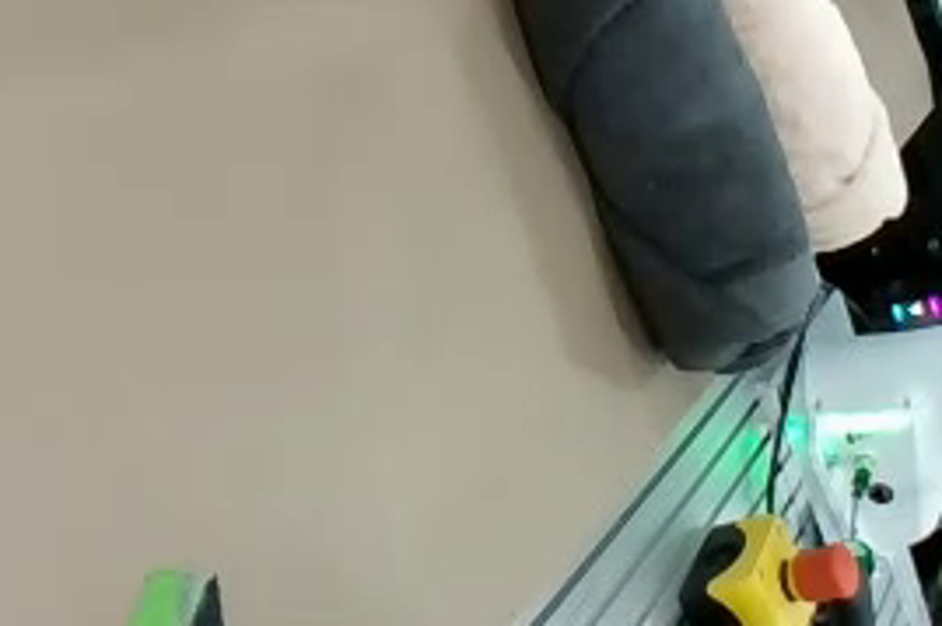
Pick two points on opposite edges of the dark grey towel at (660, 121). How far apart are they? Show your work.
Physical size ≈ 7.5 cm
Endpoints: (582, 154), (754, 83)
Size in pixels = √((754 − 582)² + (154 − 83)²) = 186 px
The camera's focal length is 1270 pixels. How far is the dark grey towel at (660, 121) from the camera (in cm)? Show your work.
Distance = focal length × physical size ÷ size in pixels = 1270 × 7.5 ÷ 186 = 51.2 cm
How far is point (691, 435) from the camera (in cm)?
87.9
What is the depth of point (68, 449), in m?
0.277
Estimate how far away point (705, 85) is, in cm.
49.2
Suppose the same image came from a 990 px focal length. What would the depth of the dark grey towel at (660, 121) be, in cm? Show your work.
Distance = focal length × physical size ÷ size in pixels = 990 × 7.5 ÷ 186 = 39.9 cm
